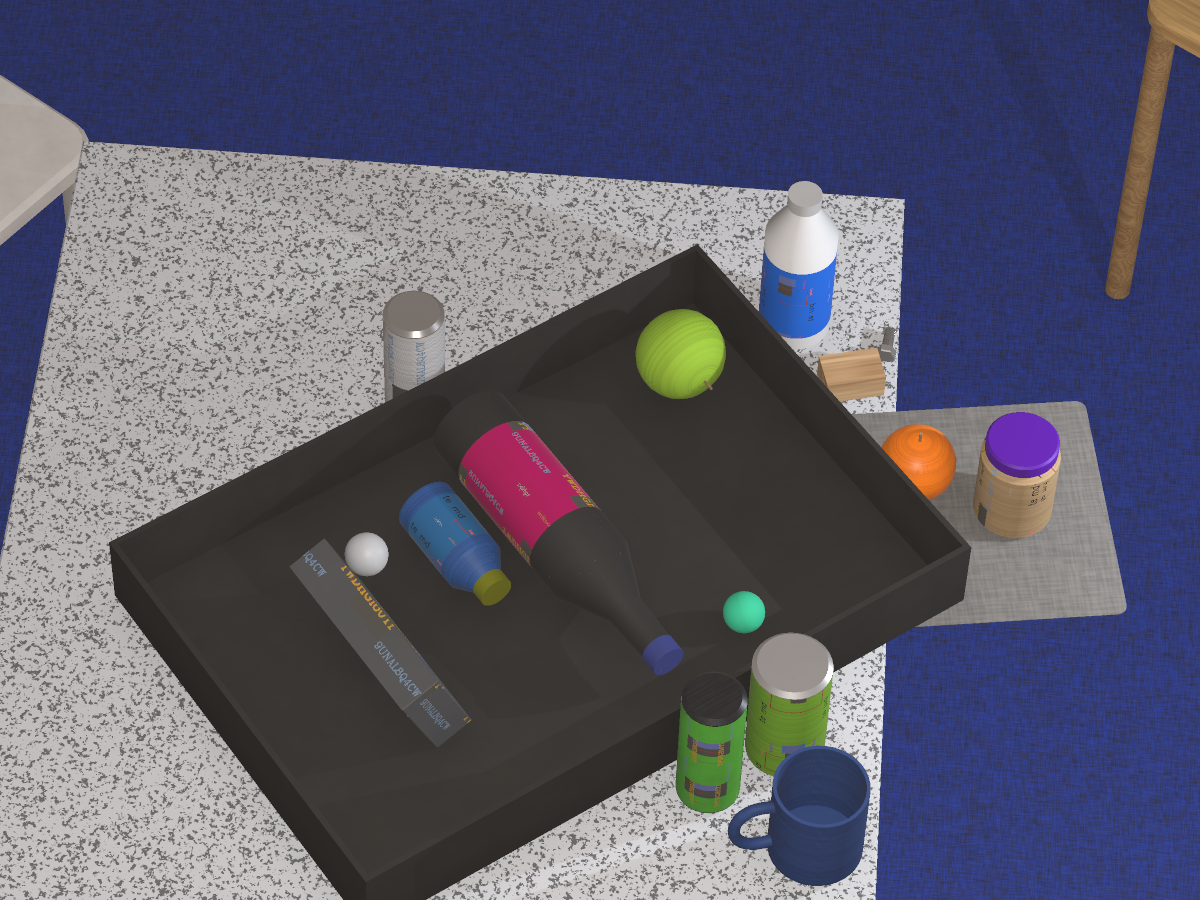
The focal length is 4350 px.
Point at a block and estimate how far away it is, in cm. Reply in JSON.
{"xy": [853, 374], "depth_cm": 382.5}
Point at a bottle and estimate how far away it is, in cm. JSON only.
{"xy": [799, 268], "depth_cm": 378.7}
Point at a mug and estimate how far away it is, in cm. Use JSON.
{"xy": [812, 816], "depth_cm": 356.4}
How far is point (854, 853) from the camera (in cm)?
351.4
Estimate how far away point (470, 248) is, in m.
3.938
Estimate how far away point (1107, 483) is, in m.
4.749
